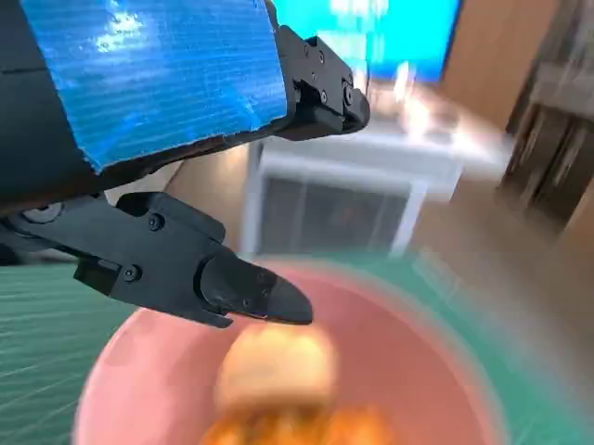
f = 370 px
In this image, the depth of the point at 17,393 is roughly 24.9cm.
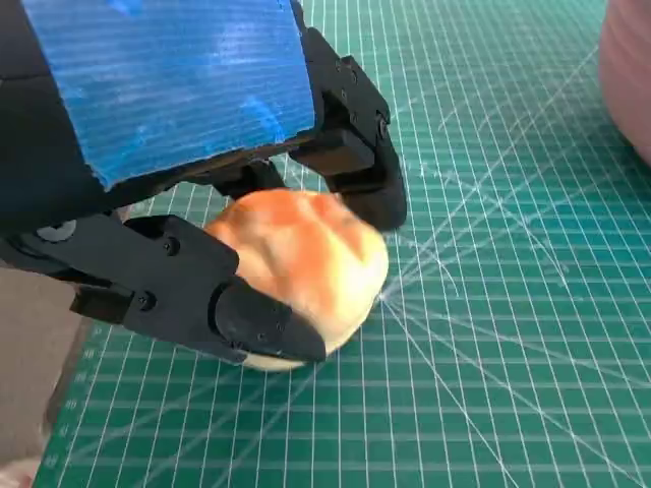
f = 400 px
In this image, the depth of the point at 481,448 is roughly 14.5cm.
